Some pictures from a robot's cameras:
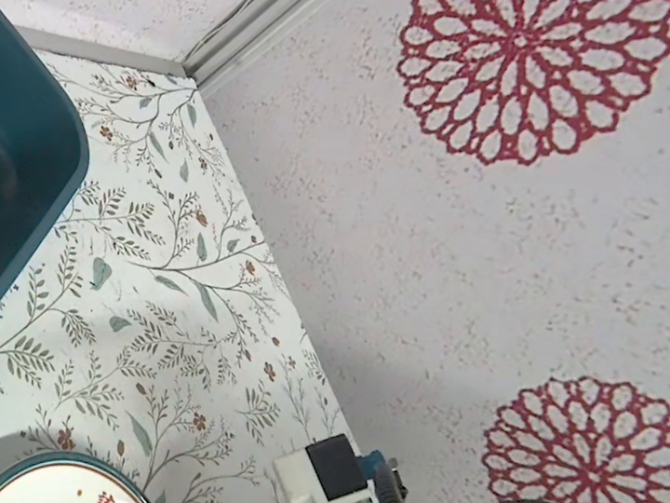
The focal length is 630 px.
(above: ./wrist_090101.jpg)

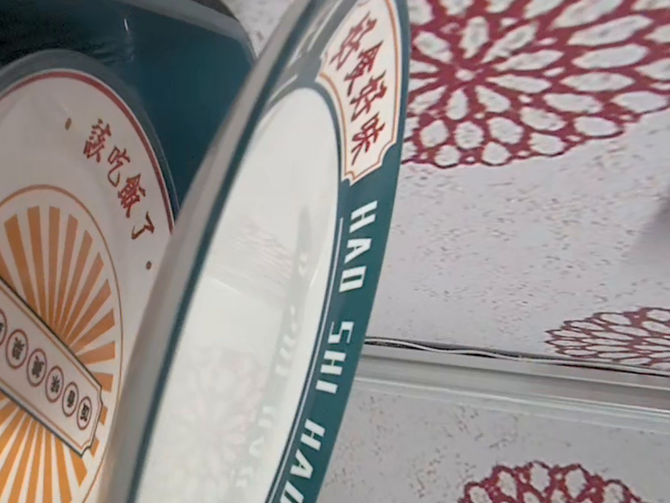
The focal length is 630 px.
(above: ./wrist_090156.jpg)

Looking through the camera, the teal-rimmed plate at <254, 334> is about 0.178 m away.
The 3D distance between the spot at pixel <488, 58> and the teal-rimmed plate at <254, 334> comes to 0.194 m.
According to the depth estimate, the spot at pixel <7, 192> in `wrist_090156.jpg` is 0.164 m from the camera.
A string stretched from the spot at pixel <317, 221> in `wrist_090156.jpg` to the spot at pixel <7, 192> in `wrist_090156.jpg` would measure 0.092 m.
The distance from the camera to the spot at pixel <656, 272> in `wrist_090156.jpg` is 0.521 m.
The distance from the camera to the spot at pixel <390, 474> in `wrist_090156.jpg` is 0.736 m.
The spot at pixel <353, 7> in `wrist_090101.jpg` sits 0.731 m from the camera.
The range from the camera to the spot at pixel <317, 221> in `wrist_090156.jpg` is 0.196 m.
